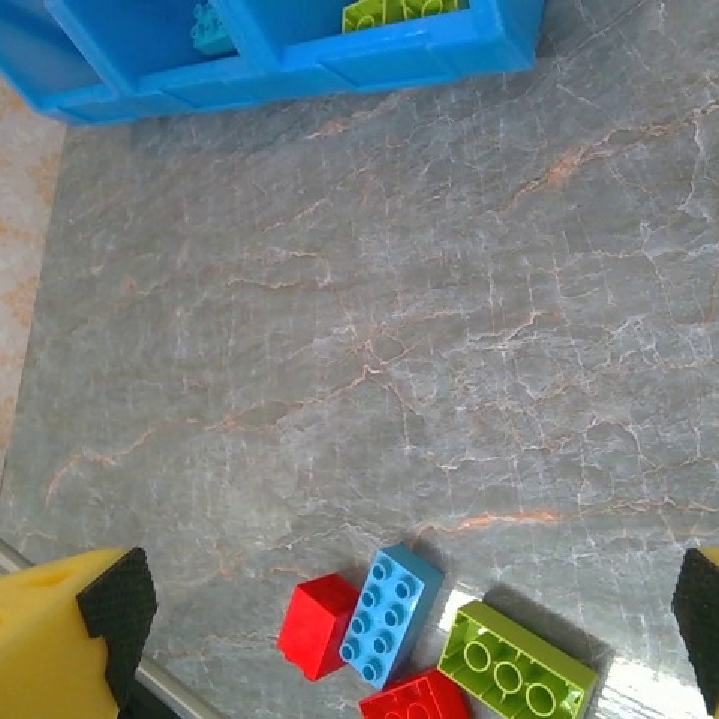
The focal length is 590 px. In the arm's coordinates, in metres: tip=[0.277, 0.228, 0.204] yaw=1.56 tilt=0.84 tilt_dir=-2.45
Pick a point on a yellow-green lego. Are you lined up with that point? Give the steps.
Yellow-green lego: at (517, 676)
Going straight down, the gripper lands at: (672, 493)
Error right in the image ~ -0.067 m
Error up in the image ~ -0.083 m
Image right, in the arm's axes = (cos(yaw), sin(yaw)) = (cos(1.56), sin(1.56)) = (0.011, 1.000)
Image up, in the arm's axes = (-sin(yaw), cos(yaw)) = (-1.000, 0.011)
Move = error right * image right + error up * image up = -0.067 * (0.011, 1.000) + (-0.083) * (-1.000, 0.011) = (0.082, -0.068) m
Goal = tip + move = (0.277, 0.228) + (0.082, -0.068) = (0.359, 0.160) m
Distance to move = sqrt(0.082**2 + (-0.068)**2) = 0.107 m
Lined up (within 0.02 m)? 0.107 >= 0.02, so no
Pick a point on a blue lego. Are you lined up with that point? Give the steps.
Blue lego: at (391, 614)
Going straight down, the gripper lands at: (672, 493)
Error right in the image ~ -0.131 m
Error up in the image ~ -0.064 m
Image right, in the arm's axes = (cos(yaw), sin(yaw)) = (cos(1.56), sin(1.56)) = (0.011, 1.000)
Image up, in the arm's axes = (-sin(yaw), cos(yaw)) = (-1.000, 0.011)
Move = error right * image right + error up * image up = -0.131 * (0.011, 1.000) + (-0.064) * (-1.000, 0.011) = (0.063, -0.132) m
Goal = tip + move = (0.277, 0.228) + (0.063, -0.132) = (0.340, 0.096) m
Distance to move = sqrt(0.063**2 + (-0.132)**2) = 0.146 m
Lined up (within 0.02 m)? 0.146 >= 0.02, so no
